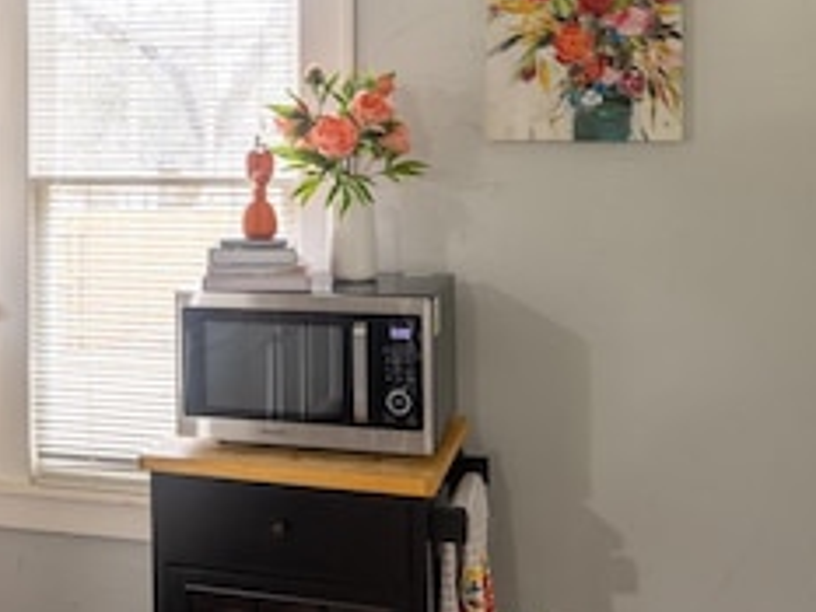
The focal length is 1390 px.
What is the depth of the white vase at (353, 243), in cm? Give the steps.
Edges: (357, 203), (357, 283)
Physical size ≈ 16.6 cm
Apparent size = 283 − 203 = 80 px
Distance from the camera = focal length × physical size / apparent size = 1390 × 16.6 / 80 = 288.4 cm
